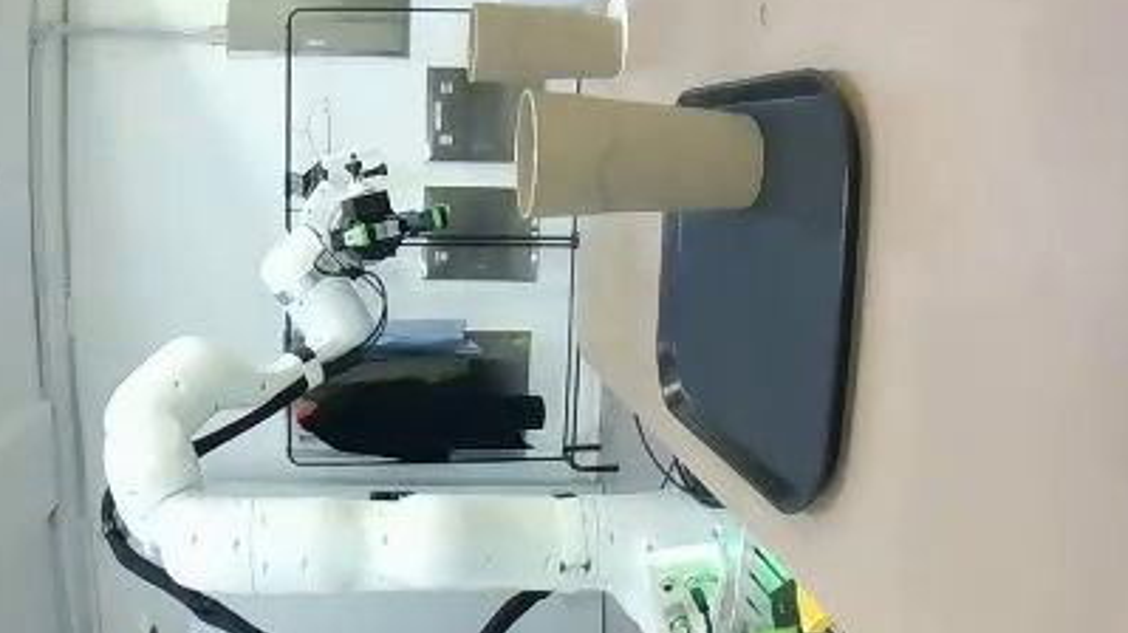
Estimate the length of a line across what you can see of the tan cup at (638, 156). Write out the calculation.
Real size ≈ 7.0 cm
Edge pixels: (638, 103), (638, 210)
Size in pixels = 210 − 103 = 107 px
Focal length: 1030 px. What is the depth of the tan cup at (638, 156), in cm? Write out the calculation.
Distance from the camera = focal length × real size ÷ size in pixels = 1030 × 7.0 ÷ 107 = 67.4 cm
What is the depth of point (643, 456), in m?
3.926
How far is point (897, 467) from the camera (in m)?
0.483
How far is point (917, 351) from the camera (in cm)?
46.5
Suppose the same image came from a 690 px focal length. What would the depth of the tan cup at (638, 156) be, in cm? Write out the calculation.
Distance from the camera = focal length × real size ÷ size in pixels = 690 × 7.0 ÷ 107 = 45.1 cm
